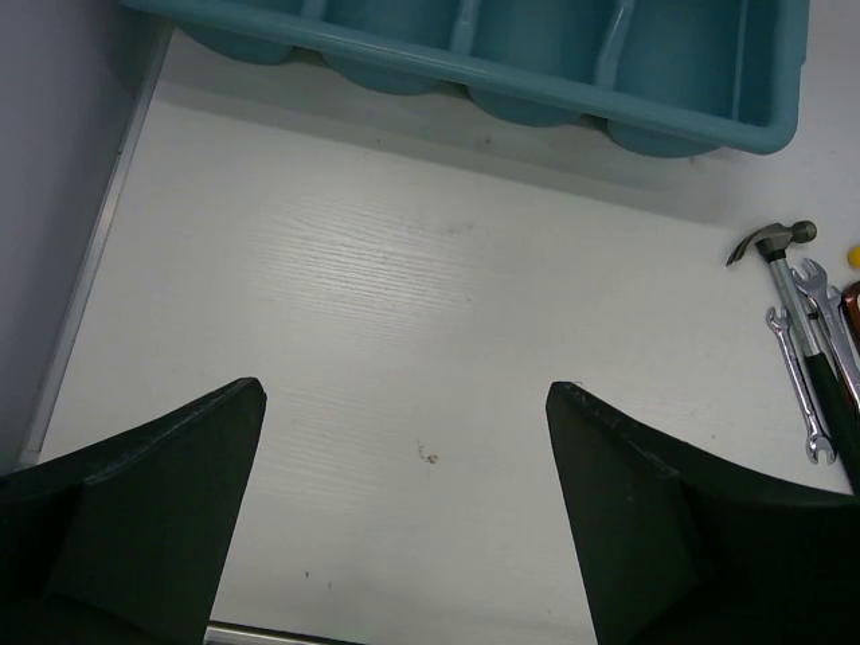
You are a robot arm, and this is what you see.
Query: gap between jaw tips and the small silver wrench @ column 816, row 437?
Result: Something like 43.9 cm.
